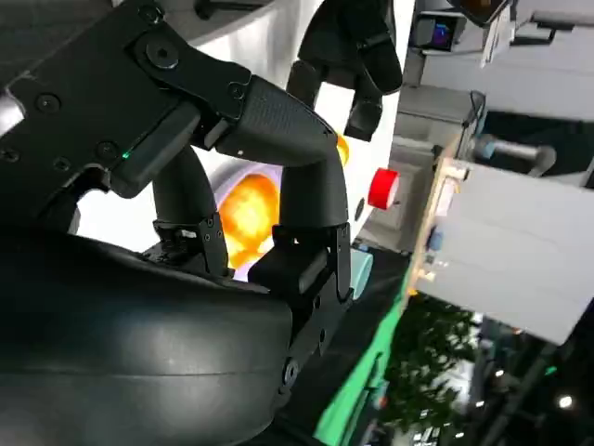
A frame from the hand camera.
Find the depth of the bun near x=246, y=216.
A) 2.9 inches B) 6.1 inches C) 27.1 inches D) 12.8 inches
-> D)
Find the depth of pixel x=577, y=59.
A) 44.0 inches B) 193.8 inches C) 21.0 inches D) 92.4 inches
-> D)
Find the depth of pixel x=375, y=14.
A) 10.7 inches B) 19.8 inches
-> A)
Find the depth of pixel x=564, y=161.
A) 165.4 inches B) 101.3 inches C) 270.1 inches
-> B)
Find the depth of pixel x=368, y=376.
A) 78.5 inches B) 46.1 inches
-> B)
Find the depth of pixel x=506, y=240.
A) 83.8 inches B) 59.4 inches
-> A)
